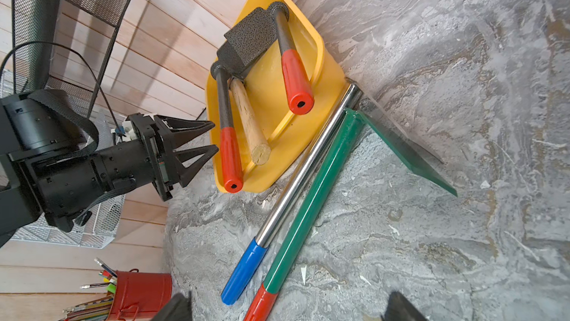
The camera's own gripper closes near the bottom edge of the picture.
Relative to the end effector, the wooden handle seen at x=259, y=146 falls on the left.
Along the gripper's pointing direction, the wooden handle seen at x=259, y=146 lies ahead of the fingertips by 0.21 m.
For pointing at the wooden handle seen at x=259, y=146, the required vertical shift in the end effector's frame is down.
